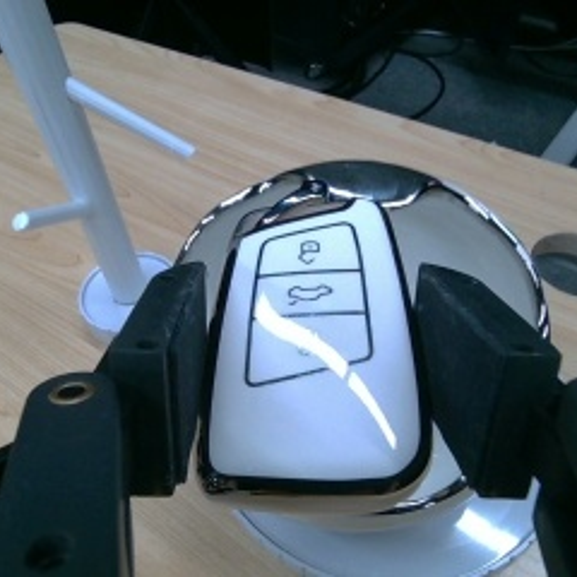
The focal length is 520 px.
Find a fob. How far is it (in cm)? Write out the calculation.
Position in the image: (316, 431)
Edge pixels: (210, 355), (412, 355)
Apparent size = 412 - 210 = 202 px
Physical size ≈ 3.7 cm
Distance from the camera = focal length * physical size / apparent size = 520 * 3.7 / 202 = 9.5 cm
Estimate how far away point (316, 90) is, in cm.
152.2
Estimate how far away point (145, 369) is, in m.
0.072
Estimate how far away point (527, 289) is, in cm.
16.9
